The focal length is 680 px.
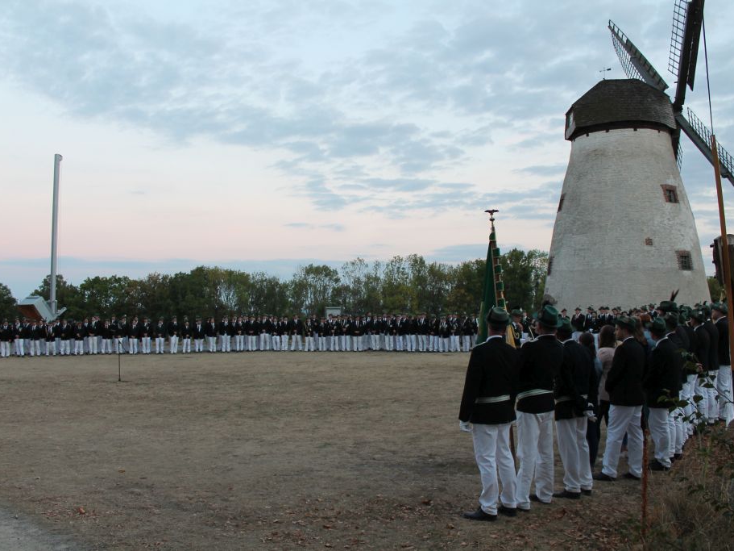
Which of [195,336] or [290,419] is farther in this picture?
[195,336]

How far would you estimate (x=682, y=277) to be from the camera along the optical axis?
31454mm

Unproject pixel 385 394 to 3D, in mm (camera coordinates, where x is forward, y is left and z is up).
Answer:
(15889, -437, -2789)

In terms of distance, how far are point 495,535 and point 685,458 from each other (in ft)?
12.9

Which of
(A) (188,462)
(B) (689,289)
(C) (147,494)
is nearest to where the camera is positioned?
(C) (147,494)

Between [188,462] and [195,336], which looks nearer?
[188,462]

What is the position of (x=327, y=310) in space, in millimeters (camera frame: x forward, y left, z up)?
(40135, 2345, -2064)

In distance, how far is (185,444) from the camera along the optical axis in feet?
33.7

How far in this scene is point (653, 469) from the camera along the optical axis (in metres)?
8.60

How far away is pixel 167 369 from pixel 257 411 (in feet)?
34.6

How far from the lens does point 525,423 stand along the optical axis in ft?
23.4

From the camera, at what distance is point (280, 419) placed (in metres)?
12.5

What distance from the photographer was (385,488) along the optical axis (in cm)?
778

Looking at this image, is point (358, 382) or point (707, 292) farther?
point (707, 292)

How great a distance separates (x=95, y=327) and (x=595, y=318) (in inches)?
914

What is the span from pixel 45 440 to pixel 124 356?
69.9 ft

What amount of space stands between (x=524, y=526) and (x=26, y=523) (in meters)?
4.83

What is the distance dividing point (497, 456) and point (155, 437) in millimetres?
6204

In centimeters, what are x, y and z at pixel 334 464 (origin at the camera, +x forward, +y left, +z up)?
(897, 43, -251)

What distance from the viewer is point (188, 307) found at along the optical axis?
7302 centimetres

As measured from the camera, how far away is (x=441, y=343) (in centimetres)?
3314

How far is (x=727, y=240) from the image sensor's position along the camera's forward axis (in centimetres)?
622

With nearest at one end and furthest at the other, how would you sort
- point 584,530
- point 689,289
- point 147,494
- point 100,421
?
point 584,530 → point 147,494 → point 100,421 → point 689,289
